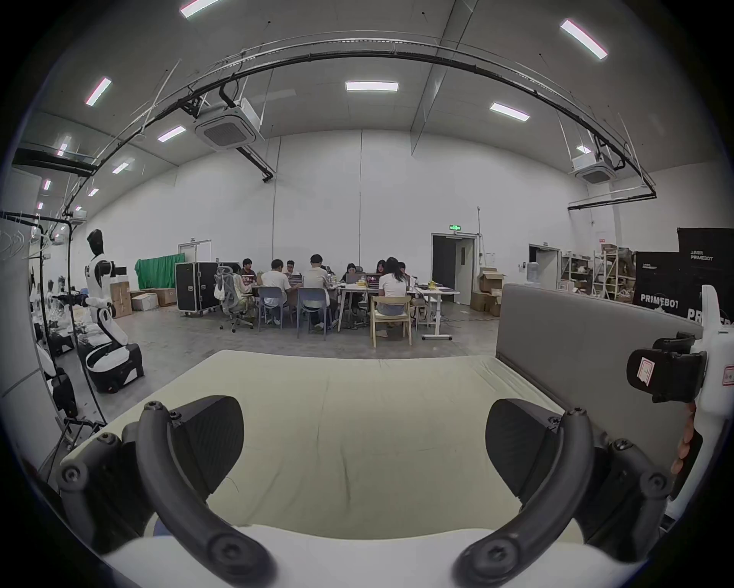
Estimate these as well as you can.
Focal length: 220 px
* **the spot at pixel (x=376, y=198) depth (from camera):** 5.79 m
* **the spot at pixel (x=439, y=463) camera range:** 0.52 m
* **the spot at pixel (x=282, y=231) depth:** 5.84 m
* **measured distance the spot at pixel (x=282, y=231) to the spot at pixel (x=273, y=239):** 0.35 m
